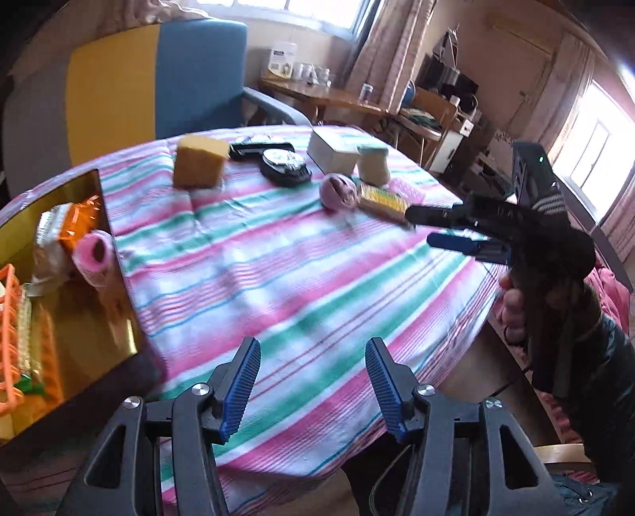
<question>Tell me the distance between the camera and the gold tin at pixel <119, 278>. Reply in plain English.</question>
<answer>From the lens, the gold tin at pixel <119, 278> is about 130mm away.</answer>
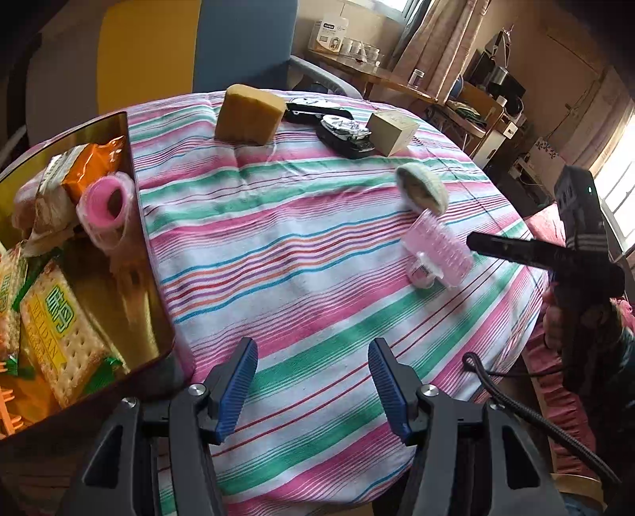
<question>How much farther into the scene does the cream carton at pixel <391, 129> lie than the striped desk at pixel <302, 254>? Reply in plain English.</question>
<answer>The difference in camera distance, the cream carton at pixel <391, 129> minus the striped desk at pixel <302, 254>, is 99mm.</answer>
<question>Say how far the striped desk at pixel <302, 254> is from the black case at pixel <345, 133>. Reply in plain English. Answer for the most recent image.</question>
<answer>The striped desk at pixel <302, 254> and the black case at pixel <345, 133> are 191mm apart.</answer>
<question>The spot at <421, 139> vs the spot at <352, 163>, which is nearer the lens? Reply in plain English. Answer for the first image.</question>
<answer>The nearer to the camera, of the spot at <421, 139> and the spot at <352, 163>, is the spot at <352, 163>.</answer>
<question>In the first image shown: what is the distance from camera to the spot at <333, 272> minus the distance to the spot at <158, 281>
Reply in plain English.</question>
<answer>Depth-wise, the spot at <333, 272> exceeds the spot at <158, 281> by 54mm.</answer>
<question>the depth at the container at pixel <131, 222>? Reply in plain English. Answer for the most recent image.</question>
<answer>Seen from the camera, the container at pixel <131, 222> lies at a depth of 95mm.</answer>
